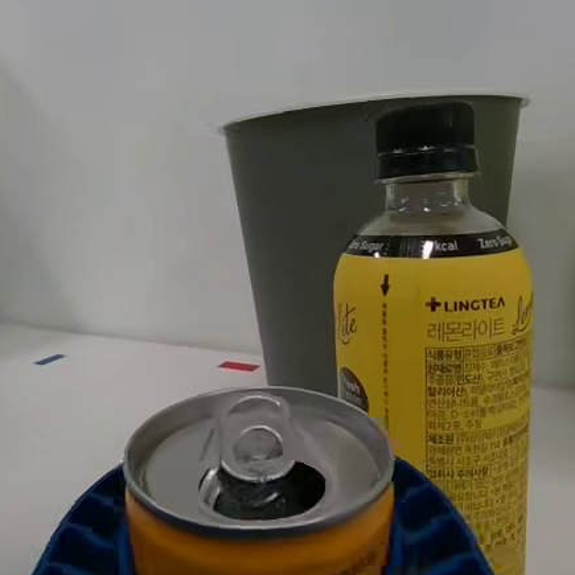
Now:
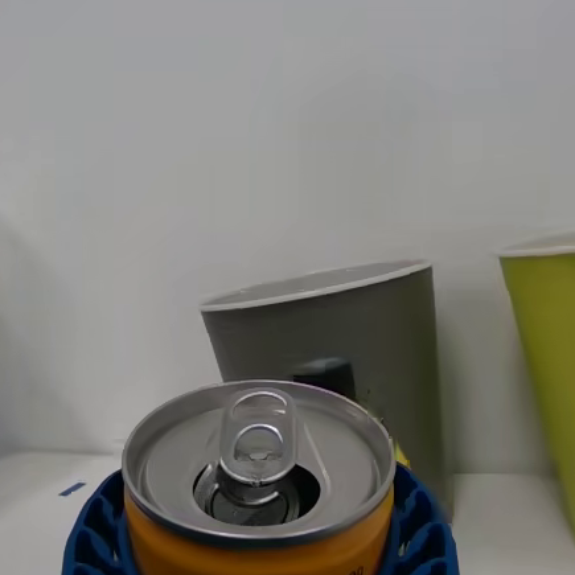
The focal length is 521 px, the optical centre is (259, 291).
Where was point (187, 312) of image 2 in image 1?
[198, 175]
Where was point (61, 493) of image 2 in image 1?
[37, 362]
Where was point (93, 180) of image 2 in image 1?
[104, 7]
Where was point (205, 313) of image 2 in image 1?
[234, 127]
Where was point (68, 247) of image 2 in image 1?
[68, 91]
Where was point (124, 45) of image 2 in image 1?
out of view
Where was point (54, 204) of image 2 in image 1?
[57, 36]
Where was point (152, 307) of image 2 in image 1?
[159, 166]
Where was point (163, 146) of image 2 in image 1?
out of view
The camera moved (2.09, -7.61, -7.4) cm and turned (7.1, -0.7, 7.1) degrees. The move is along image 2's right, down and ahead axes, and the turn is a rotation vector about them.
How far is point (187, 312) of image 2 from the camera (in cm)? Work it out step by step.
Match in image 1: (198, 175)
Lens distortion: small
With the camera's turn undone = (198, 175) rotated by (-7.1, 0.7, -7.1) degrees = (196, 249)
Disparity in y = 249 - 312 = -63 px
Pixels from centre = 249 - 291 = -42 px
Depth = (focal length * move down - pixels from centre * move ahead) / disparity = (521 * (-7.61) - (-42) * (-7.4)) / (-63) = (-3964.81 - 310.8) / (-63) = -4275.61 / (-63) = 67.9 cm
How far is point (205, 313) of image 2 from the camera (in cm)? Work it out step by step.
Match in image 1: (234, 127)
Lens distortion: small
With the camera's turn undone = (234, 127) rotated by (-7.1, 0.7, -7.1) degrees = (225, 199)
Disparity in y = 199 - 313 = -114 px
Pixels from centre = 199 - 291 = -92 px
Depth = (focal length * move down - pixels from centre * move ahead) / disparity = (521 * (-7.61) - (-92) * (-7.4)) / (-114) = (-3964.81 - 680.8) / (-114) = -4645.61 / (-114) = 40.8 cm
